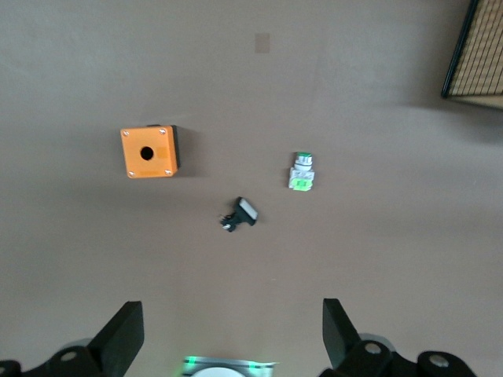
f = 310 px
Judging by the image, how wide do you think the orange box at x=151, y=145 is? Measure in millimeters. 82
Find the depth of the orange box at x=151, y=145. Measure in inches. 18.6
